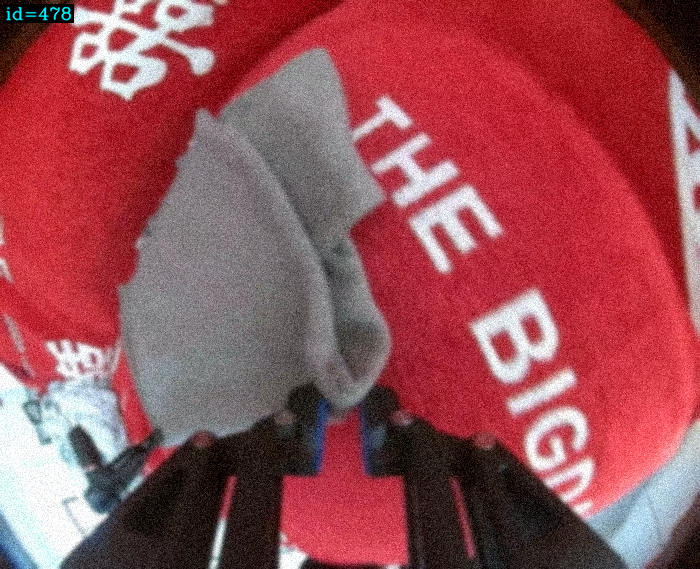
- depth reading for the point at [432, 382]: 11 cm
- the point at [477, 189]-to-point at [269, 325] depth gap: 5 cm
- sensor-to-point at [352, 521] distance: 14 cm
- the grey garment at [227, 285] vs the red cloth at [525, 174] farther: the grey garment
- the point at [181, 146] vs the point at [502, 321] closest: the point at [502, 321]
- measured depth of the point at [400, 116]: 12 cm
